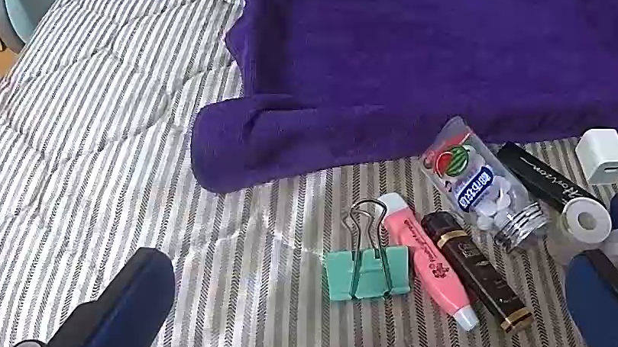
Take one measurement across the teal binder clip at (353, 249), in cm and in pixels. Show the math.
True size ≈ 3.5 cm
Edges: (328, 252), (397, 246)
Size in the image = √((397 − 328)² + (252 − 246)²) = 69 px
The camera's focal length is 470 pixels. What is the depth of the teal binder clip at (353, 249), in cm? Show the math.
Depth = focal length × true size / size in the image = 470 × 3.5 / 69 = 23.8 cm
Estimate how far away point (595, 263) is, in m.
0.093
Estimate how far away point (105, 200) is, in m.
0.252
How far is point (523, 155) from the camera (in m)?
0.286
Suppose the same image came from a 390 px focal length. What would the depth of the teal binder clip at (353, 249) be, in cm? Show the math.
Depth = focal length × true size / size in the image = 390 × 3.5 / 69 = 19.8 cm
